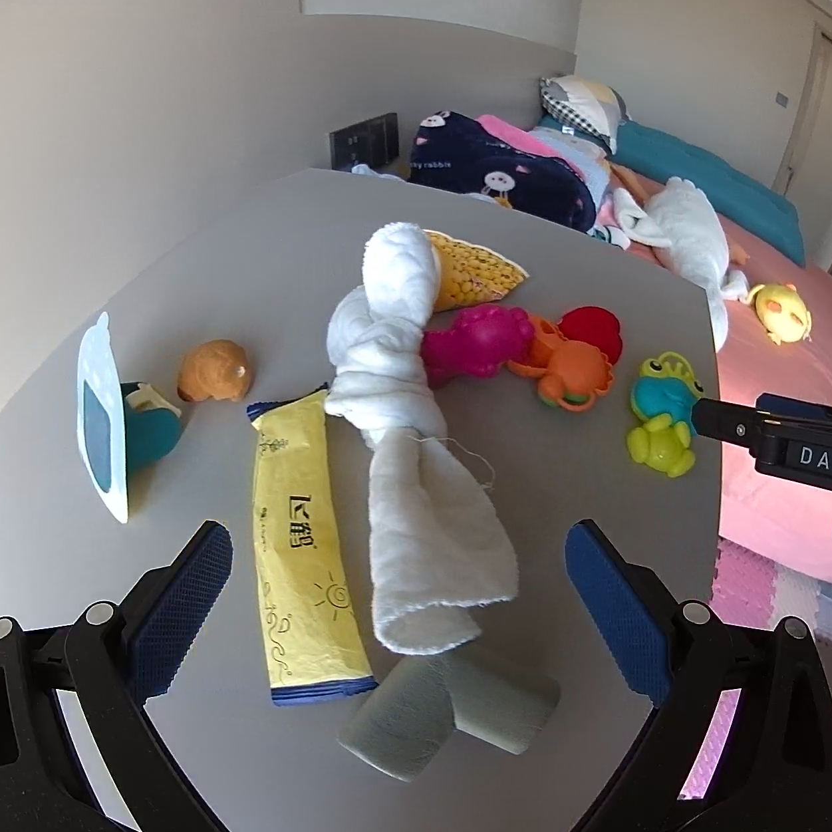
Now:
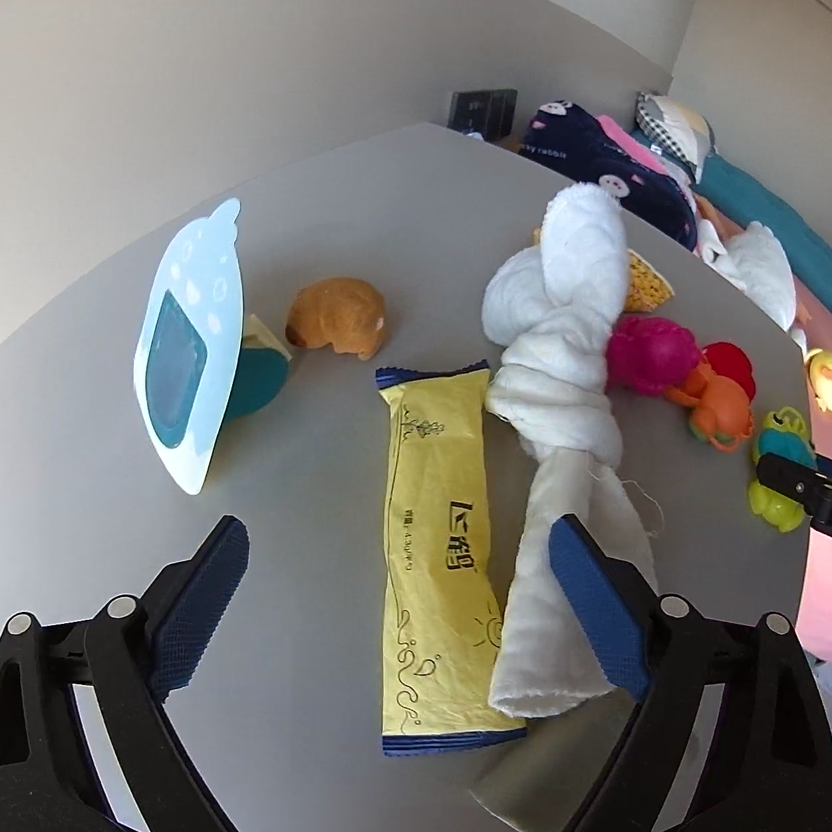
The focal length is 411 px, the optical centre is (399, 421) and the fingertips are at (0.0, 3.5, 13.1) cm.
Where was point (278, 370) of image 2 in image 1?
[172, 423]
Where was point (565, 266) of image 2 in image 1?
[383, 290]
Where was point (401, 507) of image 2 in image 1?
[259, 506]
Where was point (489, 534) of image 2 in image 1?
[334, 516]
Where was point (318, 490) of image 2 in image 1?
[211, 505]
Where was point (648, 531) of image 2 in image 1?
[482, 484]
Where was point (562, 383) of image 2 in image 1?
[379, 377]
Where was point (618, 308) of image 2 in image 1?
[426, 312]
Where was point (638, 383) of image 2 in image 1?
[470, 368]
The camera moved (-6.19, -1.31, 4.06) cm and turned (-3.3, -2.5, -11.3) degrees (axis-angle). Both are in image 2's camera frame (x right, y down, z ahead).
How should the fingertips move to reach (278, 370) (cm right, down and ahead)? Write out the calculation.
Same point in image 1: (172, 423)
Lens distortion: too large to triangulate
Depth by eye ≈ 16.3 cm
Right of the camera ≈ -5.0 cm
Down from the camera ≈ -2.1 cm
Offset = (right, down, depth) − fingertips = (-5.0, -2.1, 16.3) − (0.0, 3.5, 13.1) = (-5.0, -5.6, 3.2) cm
Between the fingers? no
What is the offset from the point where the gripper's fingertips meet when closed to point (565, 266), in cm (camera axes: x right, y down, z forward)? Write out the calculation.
Same point in image 1: (383, 290)
Lens distortion: too large to triangulate
Depth by eye ≈ 16.3 cm
Right of the camera ≈ 7.4 cm
Down from the camera ≈ -6.9 cm
Offset = (right, down, depth) − fingertips = (7.4, -6.9, 16.3) − (0.0, 3.5, 13.1) = (7.4, -10.4, 3.2) cm
Between the fingers? no
